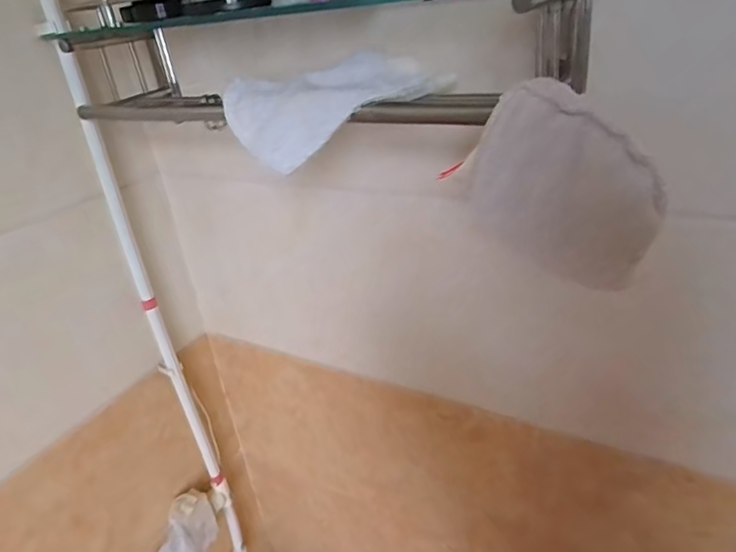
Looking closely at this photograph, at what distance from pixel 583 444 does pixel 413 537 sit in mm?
415

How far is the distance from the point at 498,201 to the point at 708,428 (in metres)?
0.360

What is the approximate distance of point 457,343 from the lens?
688mm

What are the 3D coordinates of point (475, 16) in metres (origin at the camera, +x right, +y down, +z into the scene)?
(0.101, -0.244, 0.489)

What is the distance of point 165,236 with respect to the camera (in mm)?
910

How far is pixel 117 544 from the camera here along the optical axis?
2.921 feet

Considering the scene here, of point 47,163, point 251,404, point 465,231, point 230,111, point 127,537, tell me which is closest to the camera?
point 230,111

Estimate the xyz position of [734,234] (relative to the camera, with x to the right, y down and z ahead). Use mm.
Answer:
(313, -35, 445)

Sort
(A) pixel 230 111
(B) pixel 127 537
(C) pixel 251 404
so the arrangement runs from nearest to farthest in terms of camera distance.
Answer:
(A) pixel 230 111 → (B) pixel 127 537 → (C) pixel 251 404

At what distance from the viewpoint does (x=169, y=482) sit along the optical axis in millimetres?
967

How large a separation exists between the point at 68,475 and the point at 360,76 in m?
0.724

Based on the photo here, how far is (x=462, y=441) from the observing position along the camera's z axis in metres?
0.772

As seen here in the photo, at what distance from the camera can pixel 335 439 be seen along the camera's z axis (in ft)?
3.083

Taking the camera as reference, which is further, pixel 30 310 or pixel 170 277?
pixel 170 277

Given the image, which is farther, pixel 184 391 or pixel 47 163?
pixel 184 391

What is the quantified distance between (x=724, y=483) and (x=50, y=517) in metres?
0.900

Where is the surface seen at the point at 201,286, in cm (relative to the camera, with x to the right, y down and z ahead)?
(-30.1, 1.9, 94.2)

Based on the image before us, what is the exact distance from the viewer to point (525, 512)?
0.773m

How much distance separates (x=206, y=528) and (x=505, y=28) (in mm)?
964

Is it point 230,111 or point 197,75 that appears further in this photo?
point 197,75

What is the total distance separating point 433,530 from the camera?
2.919 feet

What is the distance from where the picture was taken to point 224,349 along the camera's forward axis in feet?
3.259

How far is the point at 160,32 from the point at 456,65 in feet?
1.458
